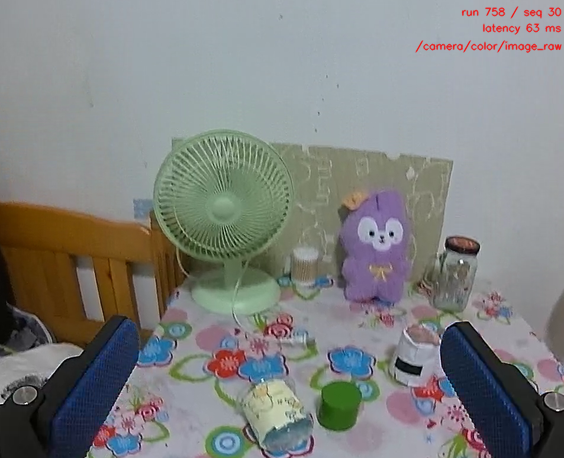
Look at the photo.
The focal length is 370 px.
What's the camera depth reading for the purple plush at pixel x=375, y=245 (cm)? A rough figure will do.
I'd say 68 cm.

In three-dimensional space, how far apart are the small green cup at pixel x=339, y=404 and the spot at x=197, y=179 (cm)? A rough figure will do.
Approximately 37 cm.

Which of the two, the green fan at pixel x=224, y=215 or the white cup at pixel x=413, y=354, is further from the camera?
The more distant is the green fan.

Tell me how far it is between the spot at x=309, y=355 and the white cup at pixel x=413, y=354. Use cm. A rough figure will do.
Looks like 17 cm.

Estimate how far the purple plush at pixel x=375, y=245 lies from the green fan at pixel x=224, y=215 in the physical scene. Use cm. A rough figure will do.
Best guess: 31 cm.

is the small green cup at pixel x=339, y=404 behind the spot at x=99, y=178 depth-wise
no

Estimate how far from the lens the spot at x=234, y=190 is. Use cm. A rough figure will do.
Close to 53 cm.

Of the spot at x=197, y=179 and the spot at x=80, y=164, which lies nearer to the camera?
The spot at x=197, y=179 is the nearer one.

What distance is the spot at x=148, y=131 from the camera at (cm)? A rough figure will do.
Approximately 71 cm.

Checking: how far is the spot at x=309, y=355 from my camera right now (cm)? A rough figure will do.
The spot at x=309, y=355 sits about 55 cm away.

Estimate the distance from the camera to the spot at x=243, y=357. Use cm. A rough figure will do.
53 cm, roughly.

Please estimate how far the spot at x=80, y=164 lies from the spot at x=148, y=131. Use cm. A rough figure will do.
Around 19 cm.

